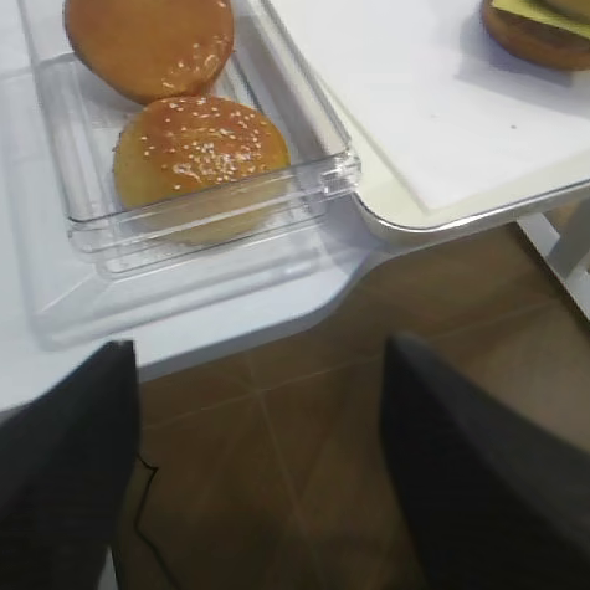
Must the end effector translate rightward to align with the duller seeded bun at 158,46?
no
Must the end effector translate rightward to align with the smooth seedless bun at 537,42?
yes
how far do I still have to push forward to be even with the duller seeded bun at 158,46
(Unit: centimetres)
26.7 centimetres
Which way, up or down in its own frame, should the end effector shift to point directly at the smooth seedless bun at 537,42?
up
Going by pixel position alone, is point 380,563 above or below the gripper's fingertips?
below
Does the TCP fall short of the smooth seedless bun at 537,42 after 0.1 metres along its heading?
yes
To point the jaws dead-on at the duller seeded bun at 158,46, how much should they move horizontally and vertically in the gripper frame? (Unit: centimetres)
5.2 centimetres to the left, 5.8 centimetres up
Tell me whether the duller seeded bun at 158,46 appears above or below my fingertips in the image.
above
